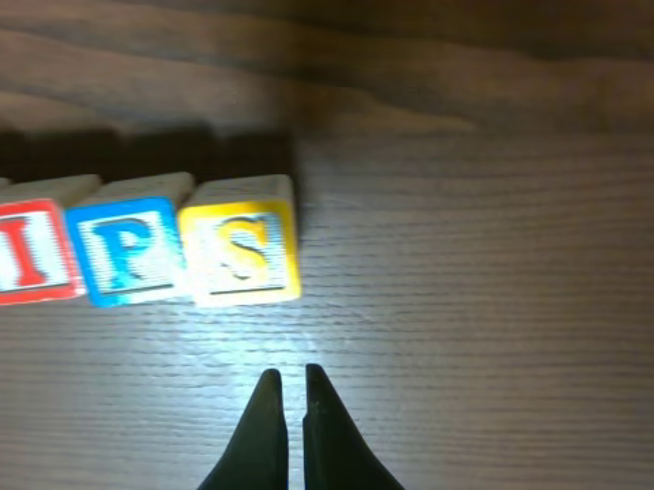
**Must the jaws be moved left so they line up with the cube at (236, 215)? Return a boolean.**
True

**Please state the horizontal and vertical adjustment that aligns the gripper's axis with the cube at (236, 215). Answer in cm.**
It's 1.2 cm left and 2.9 cm up.

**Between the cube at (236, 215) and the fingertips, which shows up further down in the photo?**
The fingertips are further down in the photo.

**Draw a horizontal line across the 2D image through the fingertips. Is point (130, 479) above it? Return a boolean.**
False.

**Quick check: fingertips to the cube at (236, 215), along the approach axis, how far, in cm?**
About 3.8 cm, forward only.

